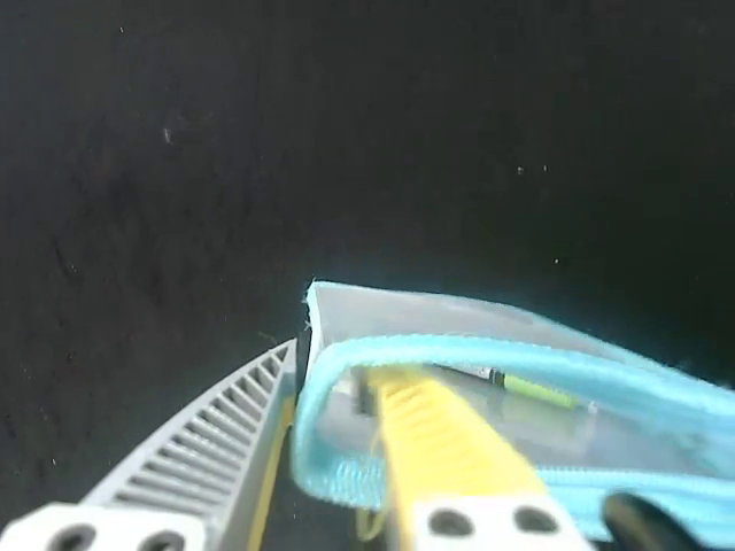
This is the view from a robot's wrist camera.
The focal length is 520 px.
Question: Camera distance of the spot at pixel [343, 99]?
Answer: 34.3 cm

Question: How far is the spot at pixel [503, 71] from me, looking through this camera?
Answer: 34.2 cm

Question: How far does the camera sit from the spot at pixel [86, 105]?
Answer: 34.5 cm

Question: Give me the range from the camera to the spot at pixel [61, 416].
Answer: 31.0 cm

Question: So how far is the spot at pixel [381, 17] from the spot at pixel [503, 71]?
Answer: 8.9 cm

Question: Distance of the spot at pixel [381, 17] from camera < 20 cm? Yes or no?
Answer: No

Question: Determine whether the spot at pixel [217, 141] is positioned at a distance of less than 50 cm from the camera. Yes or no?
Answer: Yes

